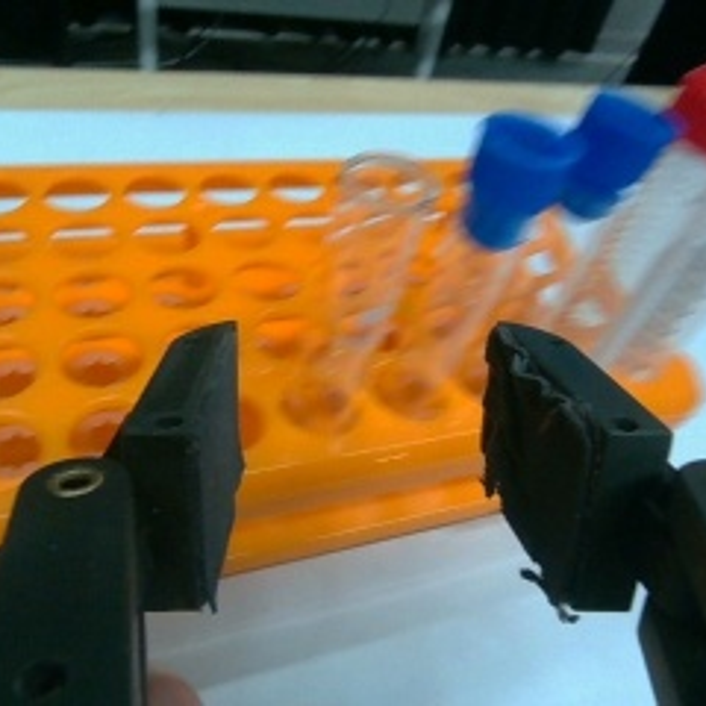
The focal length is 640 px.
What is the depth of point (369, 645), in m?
0.156
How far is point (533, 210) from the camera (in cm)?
10.4
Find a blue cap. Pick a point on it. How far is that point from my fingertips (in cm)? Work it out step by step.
Where the fingertips would meet: at (360, 396), depth ≈ 11.4 cm
Blue cap: at (625, 130), depth ≈ 10.8 cm
Ahead = object depth - fingertip depth = 10.8 - 11.4 = -0.6 cm
Right of the fingertips ≈ 4.5 cm
Down from the fingertips ≈ -4.5 cm
Straight-line distance = √(ahead² + right² + down²) = √((-0.6)² + 4.5² + (-4.5)²) = 6.4 cm
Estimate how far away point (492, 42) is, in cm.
222.6
